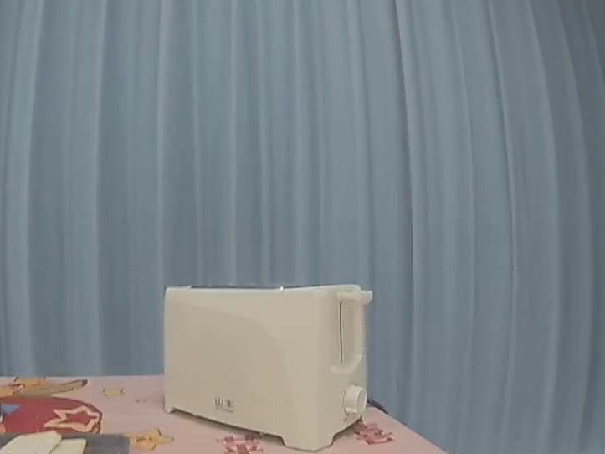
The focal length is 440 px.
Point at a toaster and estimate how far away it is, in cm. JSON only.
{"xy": [275, 363], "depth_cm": 41.9}
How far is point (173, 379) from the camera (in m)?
0.519
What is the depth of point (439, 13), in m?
1.302
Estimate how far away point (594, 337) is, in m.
1.444
